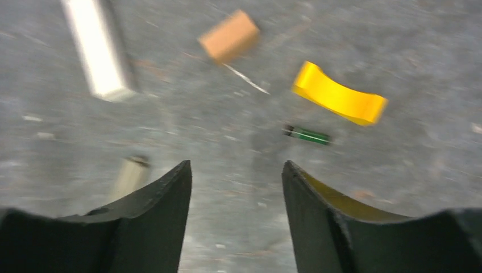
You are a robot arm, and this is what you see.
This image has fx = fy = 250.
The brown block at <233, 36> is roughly 33 millimeters across.
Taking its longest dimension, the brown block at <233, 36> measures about 50 millimeters.
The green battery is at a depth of 236 millimeters.
